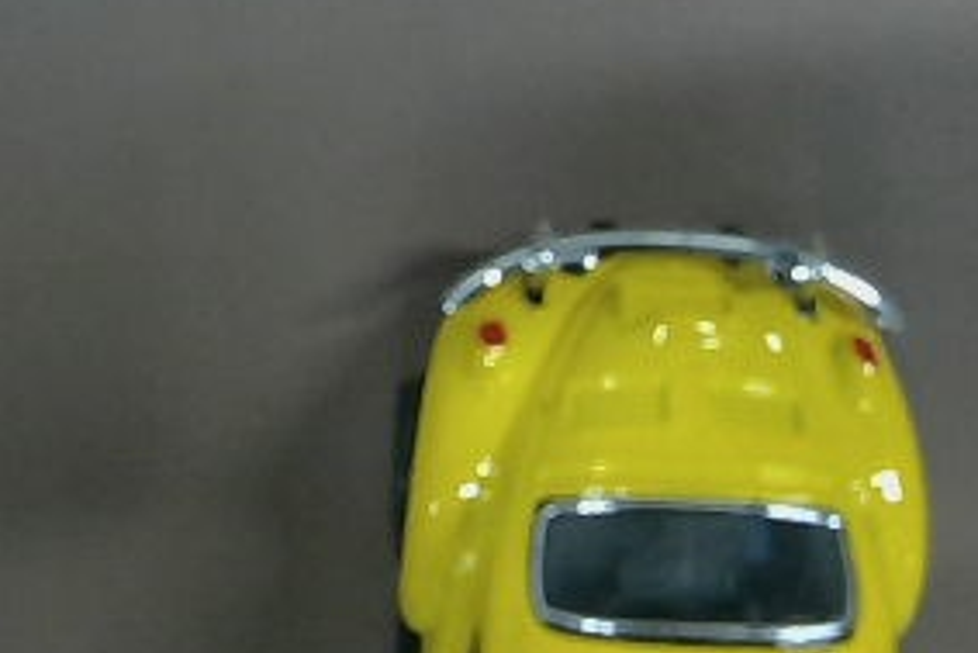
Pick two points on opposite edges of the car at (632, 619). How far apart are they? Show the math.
Real span: about 4.2 cm
Edge pixels: (399, 609), (903, 632)
Span in pixels = sqrt((903 - 399)^2 + (632 - 609)^2) = 505 px
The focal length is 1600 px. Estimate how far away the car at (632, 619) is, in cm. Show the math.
Depth = focal length * real span / span in pixels = 1600 * 4.2 / 505 = 13.3 cm
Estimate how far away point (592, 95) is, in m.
0.16
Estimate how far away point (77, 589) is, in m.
0.17
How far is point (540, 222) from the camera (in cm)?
16.0
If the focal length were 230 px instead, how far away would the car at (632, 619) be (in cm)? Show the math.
Depth = focal length * real span / span in pixels = 230 * 4.2 / 505 = 1.9 cm
